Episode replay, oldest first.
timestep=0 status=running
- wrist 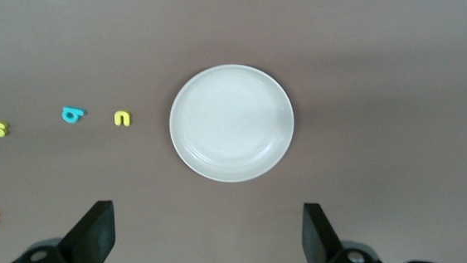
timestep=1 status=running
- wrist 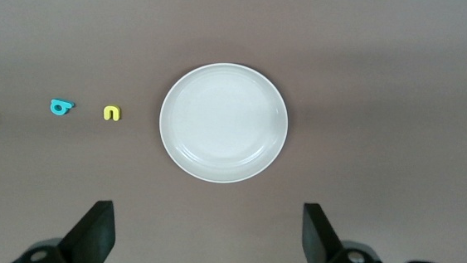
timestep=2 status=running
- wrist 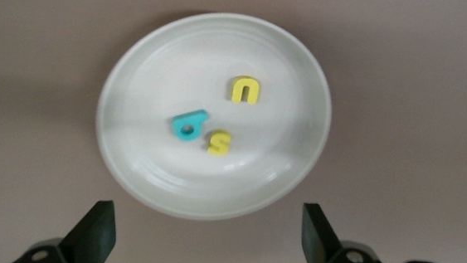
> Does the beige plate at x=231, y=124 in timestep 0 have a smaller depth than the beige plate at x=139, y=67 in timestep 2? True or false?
False
